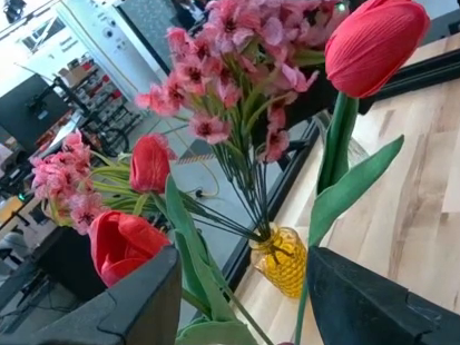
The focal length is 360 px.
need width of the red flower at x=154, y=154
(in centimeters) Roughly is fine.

3cm.

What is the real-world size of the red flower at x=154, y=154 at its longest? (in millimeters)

48mm.

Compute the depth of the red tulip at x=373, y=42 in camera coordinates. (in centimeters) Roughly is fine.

14cm.

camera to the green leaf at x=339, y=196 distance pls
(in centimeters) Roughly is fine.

19cm.

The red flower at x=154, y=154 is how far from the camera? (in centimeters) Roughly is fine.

27cm.

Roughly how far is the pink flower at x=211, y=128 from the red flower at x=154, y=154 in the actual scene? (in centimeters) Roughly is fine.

5cm.

